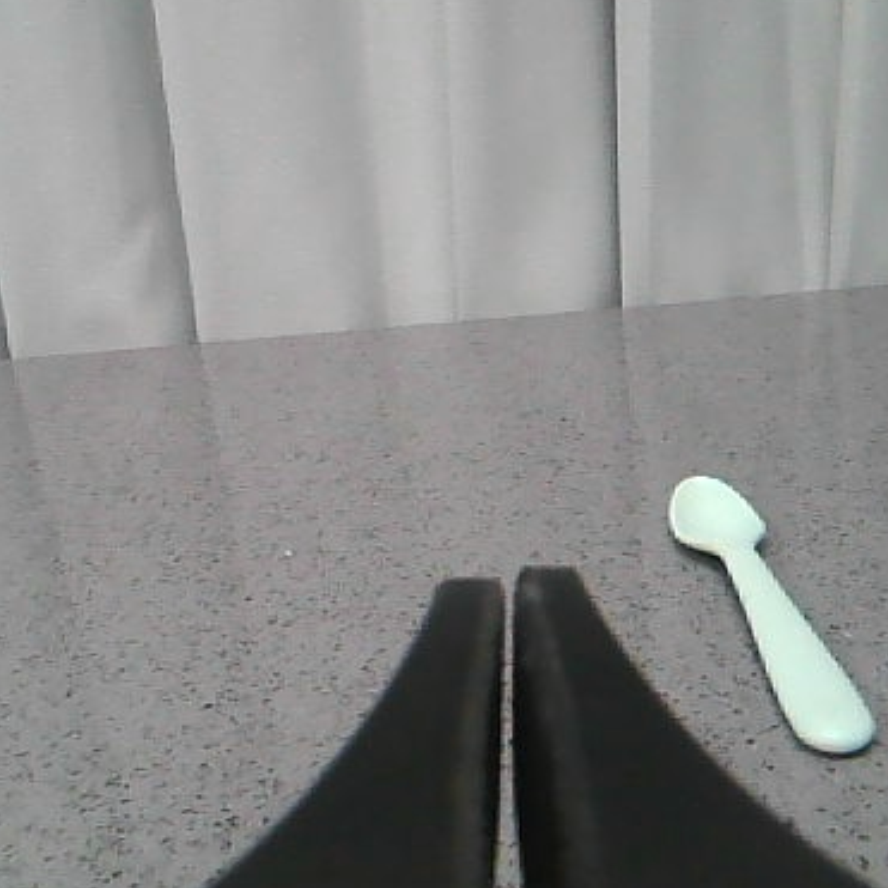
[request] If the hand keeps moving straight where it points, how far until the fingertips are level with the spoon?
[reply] about 27.1 cm
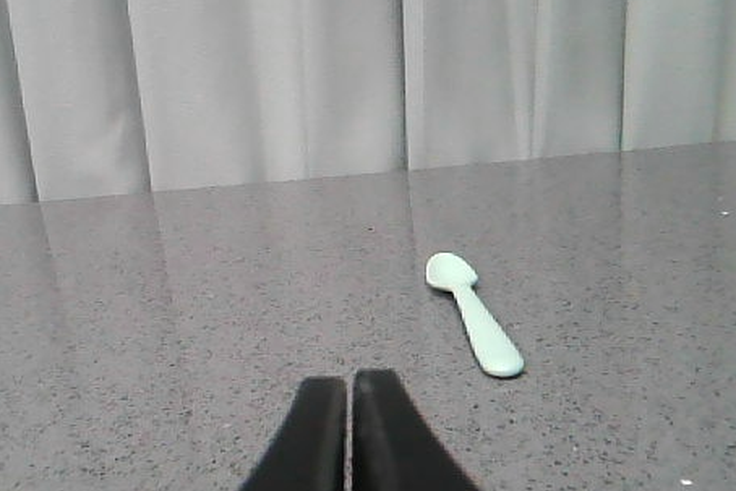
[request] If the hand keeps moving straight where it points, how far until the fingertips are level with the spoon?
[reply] about 36.9 cm
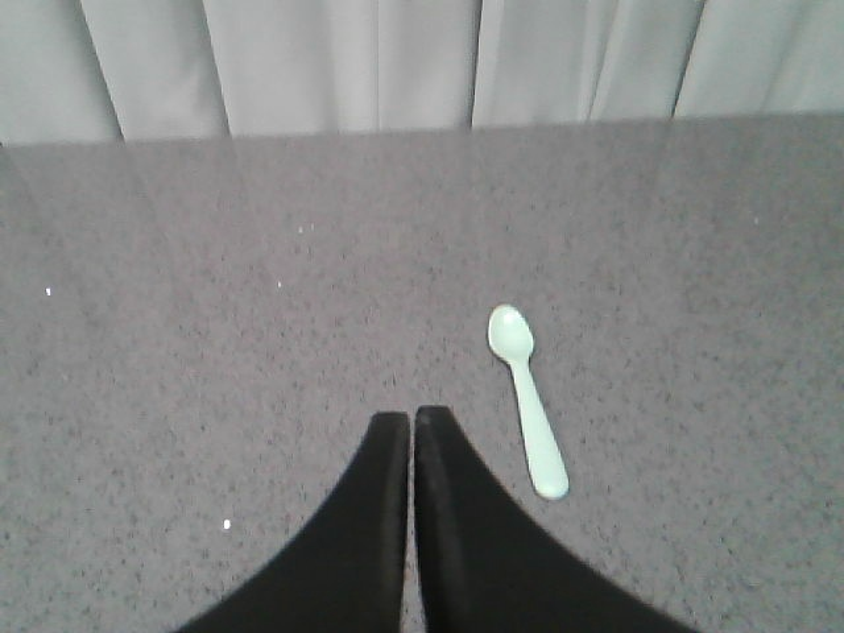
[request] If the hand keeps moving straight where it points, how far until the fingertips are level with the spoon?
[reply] about 33.1 cm
